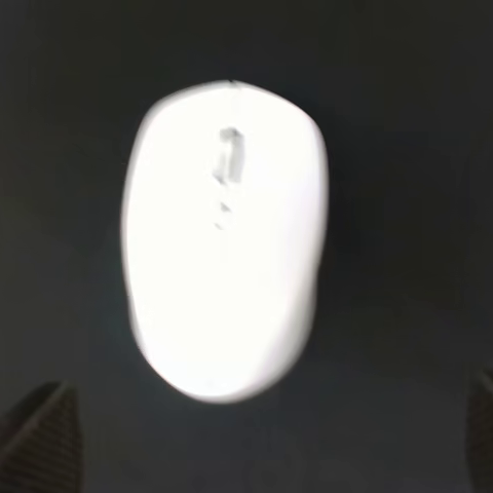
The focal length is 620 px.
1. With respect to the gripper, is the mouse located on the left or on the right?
Left.
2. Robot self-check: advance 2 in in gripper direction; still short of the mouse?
yes
